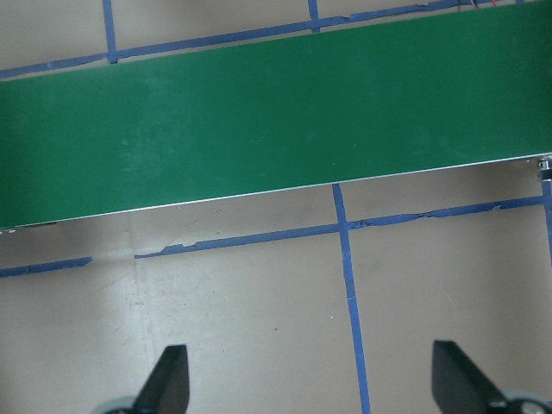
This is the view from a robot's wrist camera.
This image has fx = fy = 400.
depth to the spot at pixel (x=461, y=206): 0.468 m
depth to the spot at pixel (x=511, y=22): 0.393 m
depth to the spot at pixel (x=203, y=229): 0.478 m
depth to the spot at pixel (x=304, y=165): 0.399 m
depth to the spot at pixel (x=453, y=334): 0.471 m
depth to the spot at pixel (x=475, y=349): 0.470 m
